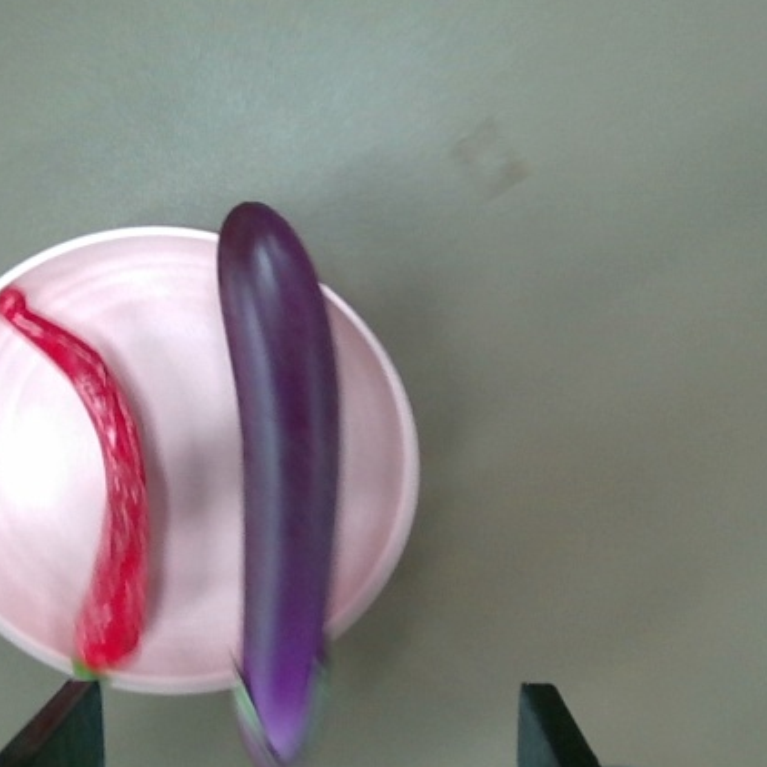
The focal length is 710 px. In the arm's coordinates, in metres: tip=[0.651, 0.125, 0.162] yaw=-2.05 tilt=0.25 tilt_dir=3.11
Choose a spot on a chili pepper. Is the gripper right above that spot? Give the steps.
Chili pepper: pixel (108, 631)
Spot straight below the gripper: (300, 529)
Offset right in the picture ~ -0.081 m
Offset up in the picture ~ -0.056 m
Picture right, in the arm's axes = (cos(yaw), sin(yaw)) = (cos(-2.05), sin(-2.05)) = (-0.461, -0.887)
Picture up, in the arm's axes = (-sin(yaw), cos(yaw)) = (0.887, -0.461)
Move = offset right * picture right + offset up * picture up = -0.081 * (-0.461, -0.887) + (-0.056) * (0.887, -0.461) = (-0.012, 0.098) m
Goal = tip + move = (0.651, 0.125) + (-0.012, 0.098) = (0.639, 0.223) m
Distance to move = sqrt((-0.012)**2 + 0.098**2) = 0.099 m
Lined up (within 0.02 m)? 0.099 >= 0.02, so no
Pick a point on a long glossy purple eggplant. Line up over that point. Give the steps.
Long glossy purple eggplant: pixel (277, 331)
Spot straight below the gripper: (300, 529)
Offset right in the picture ~ -0.005 m
Offset up in the picture ~ 0.070 m
Picture right, in the arm's axes = (cos(yaw), sin(yaw)) = (cos(-2.05), sin(-2.05)) = (-0.461, -0.887)
Picture up, in the arm's axes = (-sin(yaw), cos(yaw)) = (0.887, -0.461)
Move = offset right * picture right + offset up * picture up = -0.005 * (-0.461, -0.887) + 0.070 * (0.887, -0.461) = (0.064, -0.028) m
Goal = tip + move = (0.651, 0.125) + (0.064, -0.028) = (0.715, 0.097) m
Distance to move = sqrt(0.064**2 + (-0.028)**2) = 0.070 m
Lined up before the move (within 0.02 m)? 0.070 >= 0.02, so no
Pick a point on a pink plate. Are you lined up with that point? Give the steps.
Pink plate: pixel (8, 460)
Spot straight below the gripper: (300, 529)
Offset right in the picture ~ -0.120 m
Offset up in the picture ~ 0.011 m
Picture right, in the arm's axes = (cos(yaw), sin(yaw)) = (cos(-2.05), sin(-2.05)) = (-0.461, -0.887)
Picture up, in the arm's axes = (-sin(yaw), cos(yaw)) = (0.887, -0.461)
Move = offset right * picture right + offset up * picture up = -0.120 * (-0.461, -0.887) + 0.011 * (0.887, -0.461) = (0.065, 0.101) m
Goal = tip + move = (0.651, 0.125) + (0.065, 0.101) = (0.716, 0.226) m
Distance to move = sqrt(0.065**2 + 0.101**2) = 0.120 m
Lined up (within 0.02 m)? 0.120 >= 0.02, so no
